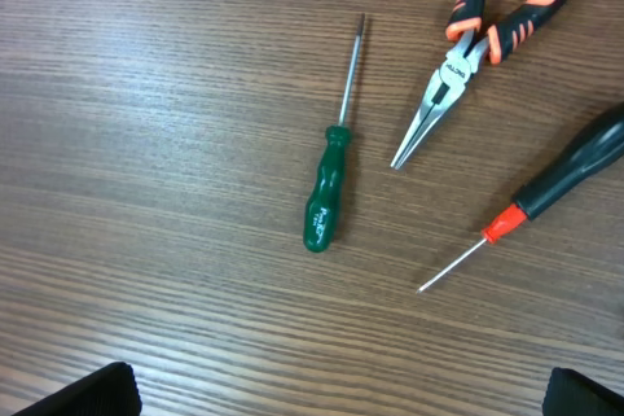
Q: relative to the screwdriver seen at (610, 135), is the pliers seen at (506, 34) left or right in the picture?
A. right
B. left
A: B
Q: In the picture, does the path from the screwdriver seen at (610, 135) to the pliers seen at (506, 34) go down or up?
A. up
B. down
A: A
